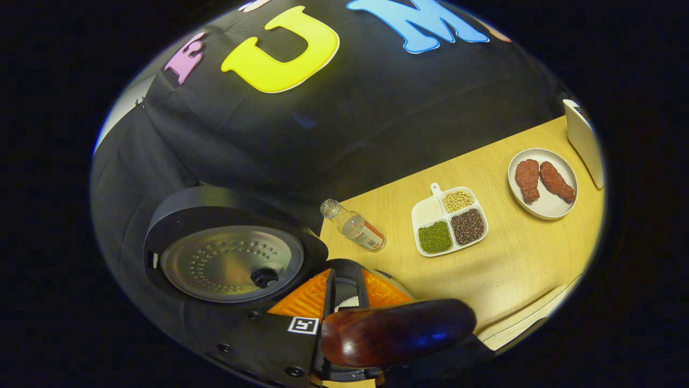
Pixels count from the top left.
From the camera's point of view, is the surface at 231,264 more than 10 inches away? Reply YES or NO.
NO.
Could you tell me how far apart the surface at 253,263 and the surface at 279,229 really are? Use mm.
About 81 millimetres apart.
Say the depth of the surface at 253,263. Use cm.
Around 18.4 centimetres.
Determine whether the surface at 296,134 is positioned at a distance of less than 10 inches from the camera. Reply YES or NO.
NO.
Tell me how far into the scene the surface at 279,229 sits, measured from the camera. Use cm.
I'd estimate 16.0 centimetres.
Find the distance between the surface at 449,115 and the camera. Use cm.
Its depth is about 38.4 centimetres.
